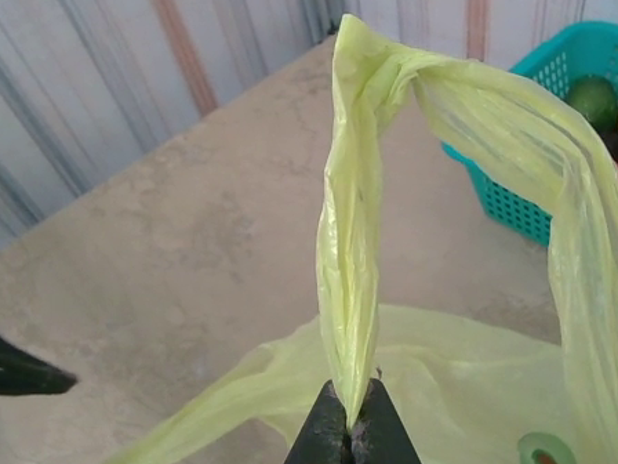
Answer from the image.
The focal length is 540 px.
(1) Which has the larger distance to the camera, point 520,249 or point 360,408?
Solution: Point 520,249.
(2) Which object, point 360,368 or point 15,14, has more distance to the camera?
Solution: Point 15,14.
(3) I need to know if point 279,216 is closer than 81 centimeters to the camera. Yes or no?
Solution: Yes.
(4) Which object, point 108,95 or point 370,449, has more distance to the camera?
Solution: Point 108,95.
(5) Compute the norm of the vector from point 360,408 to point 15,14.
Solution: About 72.1 centimeters.
